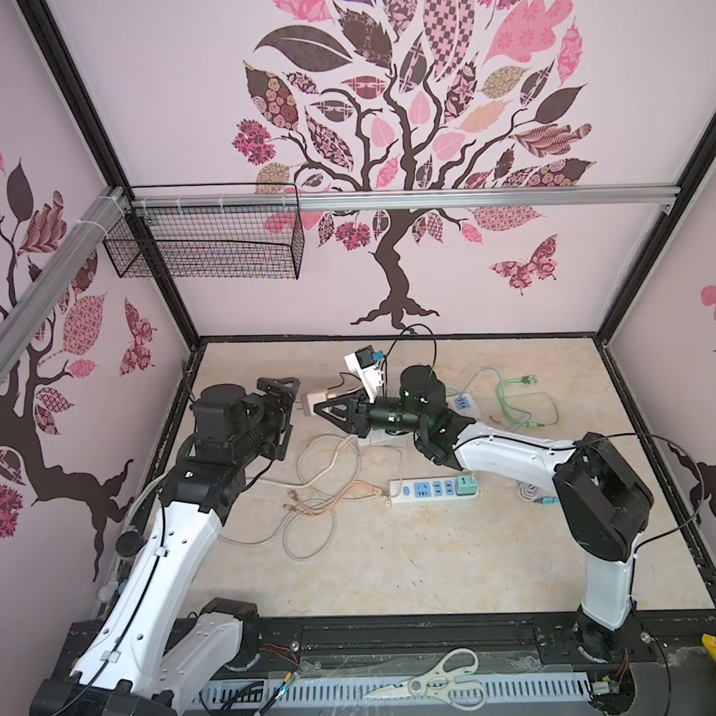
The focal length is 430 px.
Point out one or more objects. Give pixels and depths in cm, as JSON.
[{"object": "black wire basket", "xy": [247, 231], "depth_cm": 96.8}, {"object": "white slotted cable duct", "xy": [317, 694], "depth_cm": 71.2}, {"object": "aluminium frame bar", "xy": [97, 221], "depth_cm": 81.1}, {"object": "black mounting rail", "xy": [533, 644], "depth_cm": 75.9}, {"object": "white handled scissors", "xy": [448, 678], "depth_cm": 71.9}]
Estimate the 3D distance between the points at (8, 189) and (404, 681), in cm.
99.3
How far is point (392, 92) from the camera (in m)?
0.805
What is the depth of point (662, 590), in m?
0.813
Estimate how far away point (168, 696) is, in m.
0.450
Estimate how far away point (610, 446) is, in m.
0.527
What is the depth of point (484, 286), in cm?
117.8
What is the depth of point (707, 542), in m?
0.919
